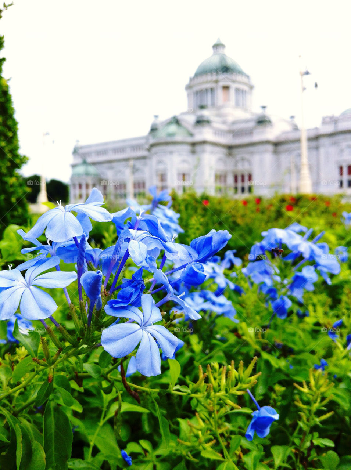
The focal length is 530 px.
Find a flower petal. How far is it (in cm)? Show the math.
Location: (148, 356)
Edges: (145, 331), (149, 376)
Size in the image = √((149 - 145)² + (376 - 331)²) = 45 px
Actual size ≈ 1.6 cm
Distance = focal length × actual size / size in the image = 530 × 1.6 / 45 = 18.8 cm
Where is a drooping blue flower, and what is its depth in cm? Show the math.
Location: (67, 221)
Edges: (23, 237), (104, 208)
Size in the image = √((104 - 23)² + (237 - 208)²) = 86 px
Actual size ≈ 3.3 cm
Distance = focal length × actual size / size in the image = 530 × 3.3 / 86 = 20.3 cm
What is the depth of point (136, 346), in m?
0.195
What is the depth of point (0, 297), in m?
0.196
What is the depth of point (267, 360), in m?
0.303
